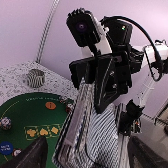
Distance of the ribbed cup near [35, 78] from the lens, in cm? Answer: The ribbed cup near [35, 78] sits about 56.7 centimetres away.
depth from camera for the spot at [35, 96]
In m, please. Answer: About 0.546 metres.
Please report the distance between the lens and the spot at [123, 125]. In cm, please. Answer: Its depth is about 57.0 centimetres.
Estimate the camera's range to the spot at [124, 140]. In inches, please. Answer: I'd say 19.3 inches.
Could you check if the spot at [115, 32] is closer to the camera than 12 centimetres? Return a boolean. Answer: False
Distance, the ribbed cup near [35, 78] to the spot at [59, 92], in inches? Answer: Estimated: 6.3 inches.
